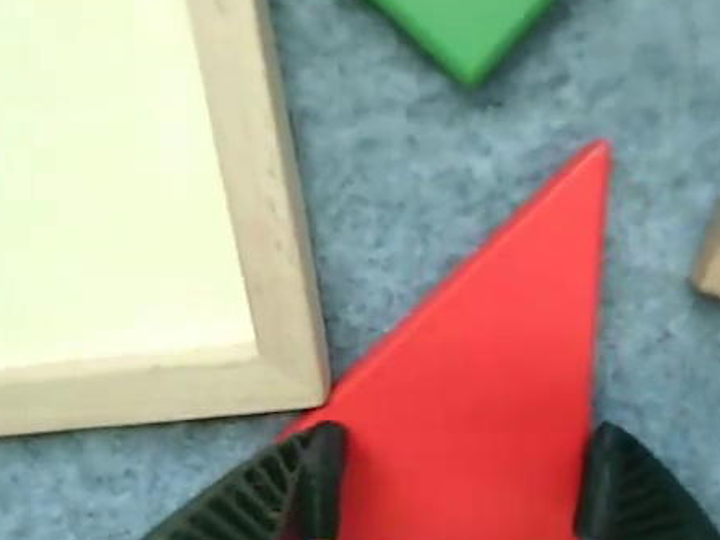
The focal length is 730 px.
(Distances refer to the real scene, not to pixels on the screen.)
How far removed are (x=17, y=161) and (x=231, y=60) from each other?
0.041m

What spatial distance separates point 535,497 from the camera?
0.387ft

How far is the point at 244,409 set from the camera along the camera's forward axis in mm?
120

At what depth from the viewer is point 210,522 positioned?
95 millimetres

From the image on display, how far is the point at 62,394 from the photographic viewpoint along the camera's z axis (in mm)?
124

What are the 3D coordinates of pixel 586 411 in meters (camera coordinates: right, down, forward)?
(0.035, 0.022, 0.110)

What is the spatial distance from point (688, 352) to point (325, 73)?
7.3 cm

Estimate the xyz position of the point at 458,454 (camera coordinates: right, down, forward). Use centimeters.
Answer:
(1.6, 3.0, 11.7)

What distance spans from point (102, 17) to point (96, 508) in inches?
3.52

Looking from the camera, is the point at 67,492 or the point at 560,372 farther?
the point at 67,492

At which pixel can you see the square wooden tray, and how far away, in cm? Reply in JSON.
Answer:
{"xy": [274, 172], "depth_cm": 10.9}

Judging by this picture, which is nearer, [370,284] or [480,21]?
[480,21]

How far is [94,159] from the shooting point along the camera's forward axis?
0.386 ft

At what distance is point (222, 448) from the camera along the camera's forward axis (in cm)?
13.4

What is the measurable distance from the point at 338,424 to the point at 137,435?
0.042m

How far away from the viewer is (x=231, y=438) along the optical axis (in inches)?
5.25

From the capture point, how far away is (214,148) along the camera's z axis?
0.114 metres

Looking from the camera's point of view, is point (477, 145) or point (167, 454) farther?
point (167, 454)
